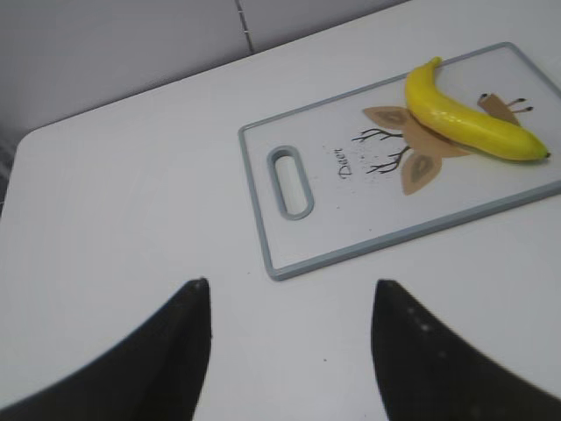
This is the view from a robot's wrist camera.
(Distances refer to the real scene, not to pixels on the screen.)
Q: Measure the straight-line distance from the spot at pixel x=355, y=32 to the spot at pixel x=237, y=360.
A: 19.1 inches
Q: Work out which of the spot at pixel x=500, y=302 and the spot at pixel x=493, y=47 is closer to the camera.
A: the spot at pixel x=500, y=302
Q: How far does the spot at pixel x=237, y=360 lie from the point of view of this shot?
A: 15.5 inches
